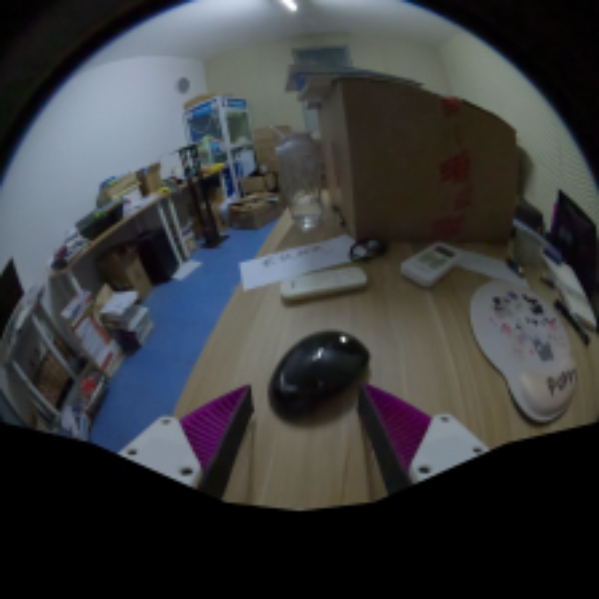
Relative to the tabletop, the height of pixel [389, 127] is 22.0 cm.
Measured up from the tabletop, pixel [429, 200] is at 9.0 cm.
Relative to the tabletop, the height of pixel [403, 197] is 9.2 cm.
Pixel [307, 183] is 10.4 cm above the tabletop.
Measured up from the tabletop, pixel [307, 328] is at 0.0 cm.
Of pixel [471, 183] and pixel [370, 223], pixel [370, 223] is lower.
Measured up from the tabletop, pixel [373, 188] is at 10.9 cm.
